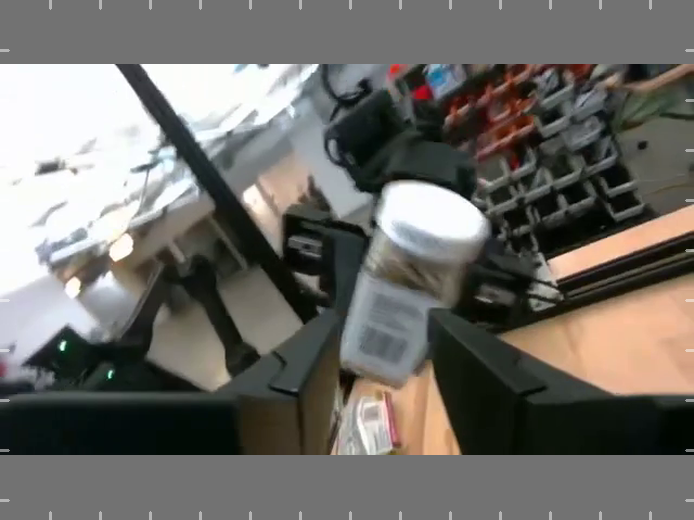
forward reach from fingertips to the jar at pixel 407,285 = 4.8 cm
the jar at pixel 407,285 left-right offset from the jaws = Right 1.5 cm
